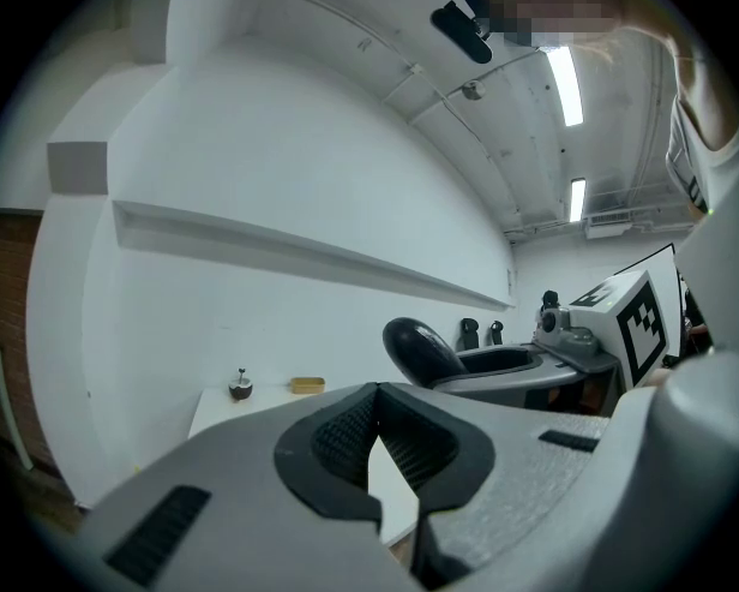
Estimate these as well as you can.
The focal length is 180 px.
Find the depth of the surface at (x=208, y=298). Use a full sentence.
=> Seen from the camera, the surface at (x=208, y=298) lies at a depth of 675 mm.
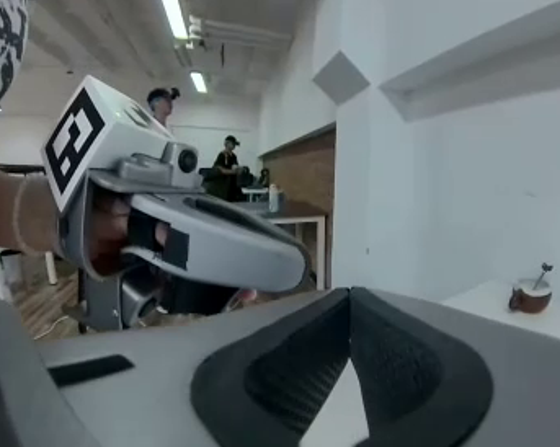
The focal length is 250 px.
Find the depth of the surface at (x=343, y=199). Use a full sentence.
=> Seen from the camera, the surface at (x=343, y=199) lies at a depth of 1344 mm.
